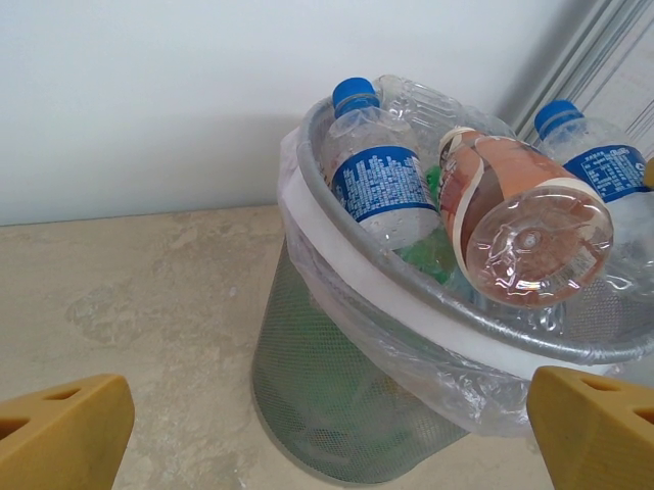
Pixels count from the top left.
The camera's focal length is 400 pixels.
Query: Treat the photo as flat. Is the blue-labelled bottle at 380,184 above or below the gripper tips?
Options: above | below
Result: above
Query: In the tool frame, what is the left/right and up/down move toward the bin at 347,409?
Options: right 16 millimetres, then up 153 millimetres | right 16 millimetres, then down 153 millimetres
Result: right 16 millimetres, then down 153 millimetres
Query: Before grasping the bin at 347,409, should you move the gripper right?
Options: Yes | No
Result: Yes
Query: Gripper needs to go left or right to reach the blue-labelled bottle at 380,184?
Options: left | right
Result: right
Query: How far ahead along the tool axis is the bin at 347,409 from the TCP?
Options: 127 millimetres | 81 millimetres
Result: 127 millimetres
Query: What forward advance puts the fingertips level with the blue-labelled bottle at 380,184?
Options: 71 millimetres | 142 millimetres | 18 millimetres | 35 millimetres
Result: 142 millimetres
